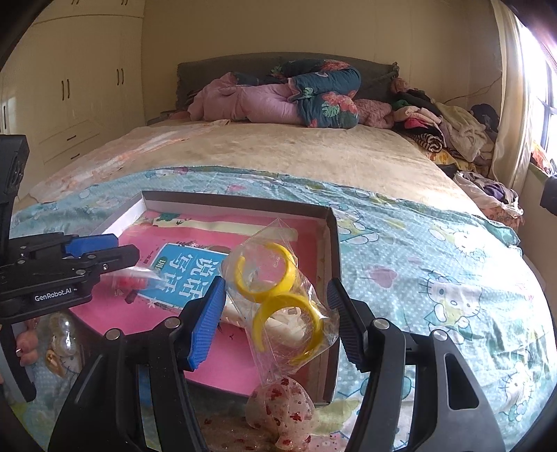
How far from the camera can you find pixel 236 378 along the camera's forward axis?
130 mm

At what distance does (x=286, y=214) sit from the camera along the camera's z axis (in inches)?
11.04

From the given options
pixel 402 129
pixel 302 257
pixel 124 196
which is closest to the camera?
pixel 302 257

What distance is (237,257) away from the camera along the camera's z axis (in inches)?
4.97

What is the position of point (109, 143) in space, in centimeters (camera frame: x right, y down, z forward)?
(-109.1, -55.4, 99.7)

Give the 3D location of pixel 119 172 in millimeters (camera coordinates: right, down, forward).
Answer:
(-465, -164, 494)

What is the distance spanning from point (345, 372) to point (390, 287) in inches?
4.26

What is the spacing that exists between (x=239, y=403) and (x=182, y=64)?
102.87 inches

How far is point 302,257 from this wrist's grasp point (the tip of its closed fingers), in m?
0.118

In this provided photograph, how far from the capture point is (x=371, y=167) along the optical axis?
53.5cm

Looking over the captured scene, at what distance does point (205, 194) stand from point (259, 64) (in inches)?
75.81

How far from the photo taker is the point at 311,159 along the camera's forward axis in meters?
0.537

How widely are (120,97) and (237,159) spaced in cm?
253.0

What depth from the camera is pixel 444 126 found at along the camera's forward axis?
3.387 feet

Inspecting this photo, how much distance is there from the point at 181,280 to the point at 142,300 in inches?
1.93

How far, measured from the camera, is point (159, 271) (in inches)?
8.36

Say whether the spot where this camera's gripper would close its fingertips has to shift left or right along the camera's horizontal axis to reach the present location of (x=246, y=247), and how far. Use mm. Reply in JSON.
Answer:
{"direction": "left", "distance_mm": 19}

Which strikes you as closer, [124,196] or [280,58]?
[124,196]

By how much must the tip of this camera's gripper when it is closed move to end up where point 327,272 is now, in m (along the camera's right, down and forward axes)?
(0.050, 0.009, 0.080)

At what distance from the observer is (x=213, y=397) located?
0.114 metres

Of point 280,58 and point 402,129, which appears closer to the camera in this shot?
point 402,129

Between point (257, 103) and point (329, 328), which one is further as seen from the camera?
point (257, 103)

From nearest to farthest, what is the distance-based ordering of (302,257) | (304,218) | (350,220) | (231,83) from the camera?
(302,257)
(304,218)
(350,220)
(231,83)

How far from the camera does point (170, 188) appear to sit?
38.7 cm

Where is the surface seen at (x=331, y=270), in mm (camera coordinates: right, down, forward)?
(52, 40, 193)

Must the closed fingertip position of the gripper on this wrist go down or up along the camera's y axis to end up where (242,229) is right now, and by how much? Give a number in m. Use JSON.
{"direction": "up", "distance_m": 0.034}

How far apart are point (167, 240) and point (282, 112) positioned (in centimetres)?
100.3
